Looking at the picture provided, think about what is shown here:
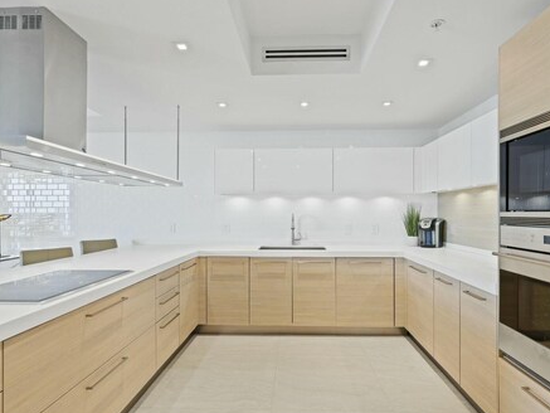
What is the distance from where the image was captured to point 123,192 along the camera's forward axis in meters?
4.66

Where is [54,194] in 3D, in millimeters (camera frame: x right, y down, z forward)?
(-2708, -144, 4670)

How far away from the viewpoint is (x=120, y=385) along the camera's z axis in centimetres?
210

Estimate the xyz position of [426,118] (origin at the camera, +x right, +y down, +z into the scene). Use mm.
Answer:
(1648, -952, 4092)

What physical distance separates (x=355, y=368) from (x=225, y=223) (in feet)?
7.68

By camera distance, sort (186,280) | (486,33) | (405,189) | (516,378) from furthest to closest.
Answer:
(405,189) → (186,280) → (486,33) → (516,378)

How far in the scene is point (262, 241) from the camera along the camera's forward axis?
4.56 metres

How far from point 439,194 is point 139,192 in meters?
3.63

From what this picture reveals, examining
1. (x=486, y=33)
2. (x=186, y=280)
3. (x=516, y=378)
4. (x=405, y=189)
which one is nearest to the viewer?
(x=516, y=378)

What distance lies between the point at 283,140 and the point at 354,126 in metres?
0.85

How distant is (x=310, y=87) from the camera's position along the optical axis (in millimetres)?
3047

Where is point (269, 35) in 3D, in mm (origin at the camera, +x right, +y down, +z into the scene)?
(-35, -1201, 2670)

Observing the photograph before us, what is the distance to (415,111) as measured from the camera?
3.79m

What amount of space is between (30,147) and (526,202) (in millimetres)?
2296

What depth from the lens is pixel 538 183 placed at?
5.33ft

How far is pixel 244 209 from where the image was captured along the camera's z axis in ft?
15.2

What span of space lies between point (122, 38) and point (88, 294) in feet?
4.98

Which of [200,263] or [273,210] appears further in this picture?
[273,210]

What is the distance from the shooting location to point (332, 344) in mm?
3515

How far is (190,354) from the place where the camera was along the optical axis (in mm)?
3277

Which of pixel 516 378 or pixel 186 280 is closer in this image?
pixel 516 378

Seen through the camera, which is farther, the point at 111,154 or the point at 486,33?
the point at 111,154

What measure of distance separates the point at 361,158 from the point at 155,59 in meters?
2.47
